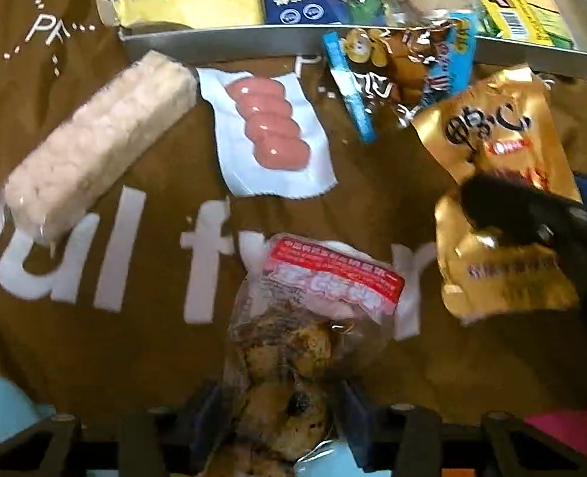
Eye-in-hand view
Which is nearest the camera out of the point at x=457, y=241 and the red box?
No red box in view, so I can't say.

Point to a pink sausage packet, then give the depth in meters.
x=271, y=133, 0.22 metres

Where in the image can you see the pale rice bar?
x=99, y=145

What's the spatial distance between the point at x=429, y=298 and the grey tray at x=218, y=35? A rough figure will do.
0.18 metres

